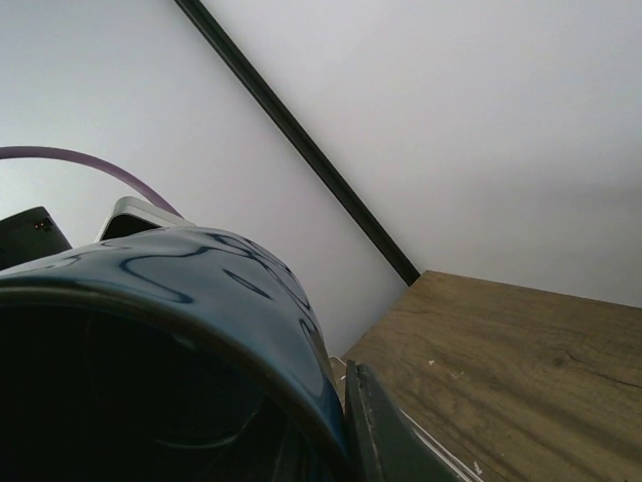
Estimate the camera's range to the spot at (172, 27). -> 0.719 metres
Estimate the camera's range to the spot at (625, 425). -> 0.339 metres
Estimate the camera's range to the spot at (334, 71). -> 0.549 metres
Estimate the camera's range to the spot at (520, 204). -> 0.450 metres
